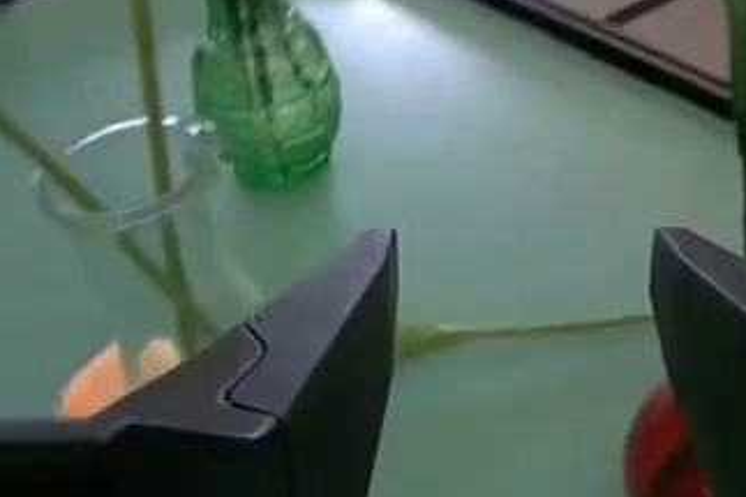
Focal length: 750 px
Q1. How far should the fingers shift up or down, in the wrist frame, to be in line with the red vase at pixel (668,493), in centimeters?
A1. To bring the jaws onto the red vase at pixel (668,493) vertically in the wrist view, the gripper should travel 12.9 centimetres down.

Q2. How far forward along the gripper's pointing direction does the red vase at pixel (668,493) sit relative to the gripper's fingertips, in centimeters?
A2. In the pointing direction, the distance still to close between the jaws and the red vase at pixel (668,493) is 8.3 centimetres.

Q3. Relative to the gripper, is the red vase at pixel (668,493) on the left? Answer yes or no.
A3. no

